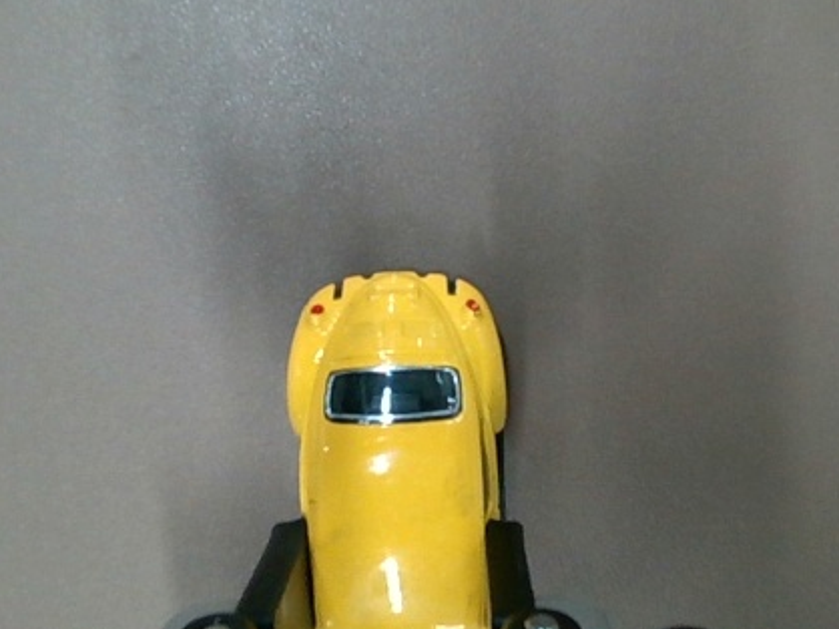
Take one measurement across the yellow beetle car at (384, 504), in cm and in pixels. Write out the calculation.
Actual size: about 3.9 cm
Endpoints: (302, 504), (498, 504)
Size in pixels = 498 - 302 = 196 px
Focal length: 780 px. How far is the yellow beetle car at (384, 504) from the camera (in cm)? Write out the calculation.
Distance = focal length * actual size / size in pixels = 780 * 3.9 / 196 = 15.5 cm
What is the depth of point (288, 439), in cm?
18.1
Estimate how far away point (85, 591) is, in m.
0.18
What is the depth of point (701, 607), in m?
0.19
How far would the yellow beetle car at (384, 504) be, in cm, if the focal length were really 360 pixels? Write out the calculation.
Distance = focal length * actual size / size in pixels = 360 * 3.9 / 196 = 7.2 cm
